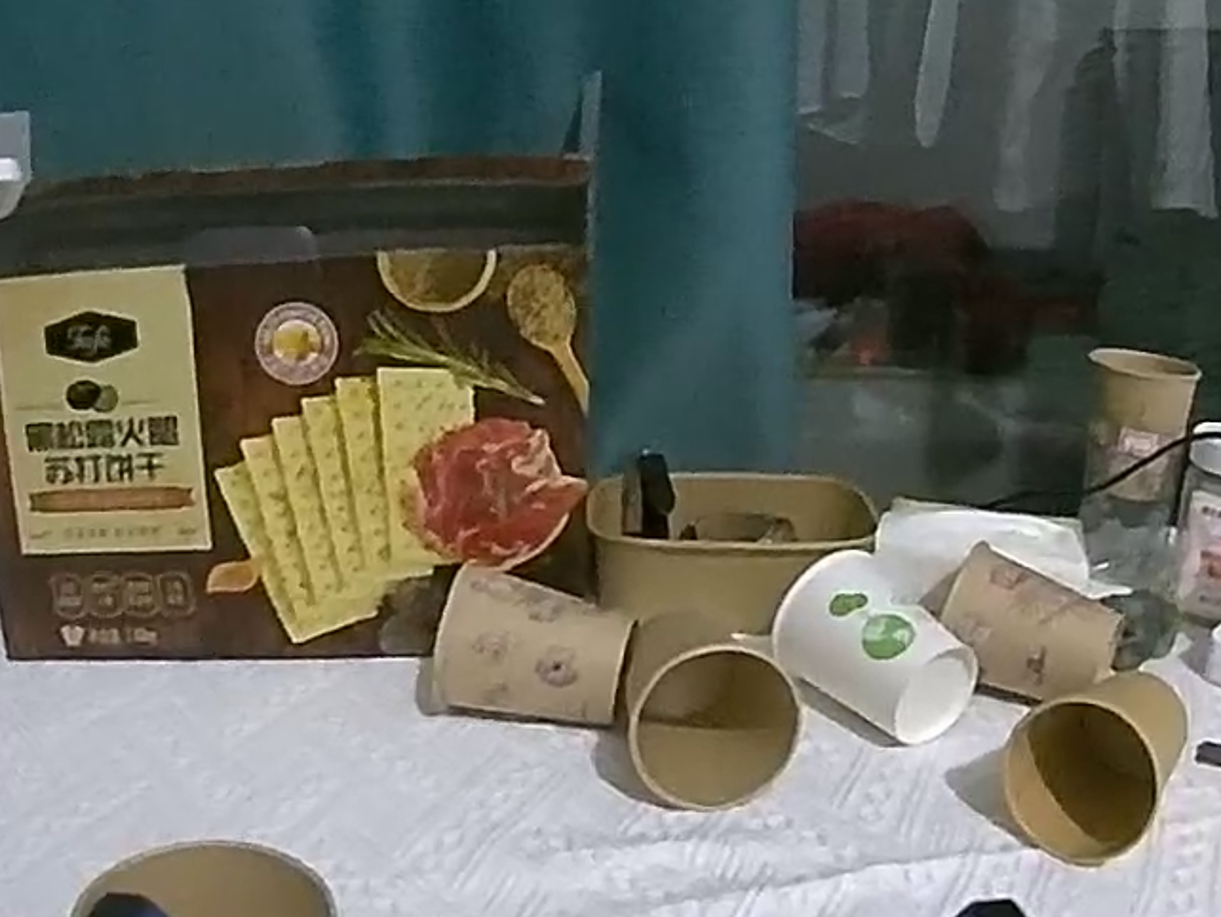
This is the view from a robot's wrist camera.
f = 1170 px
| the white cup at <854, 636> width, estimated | 61 millimeters |
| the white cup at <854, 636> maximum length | 103 millimeters |
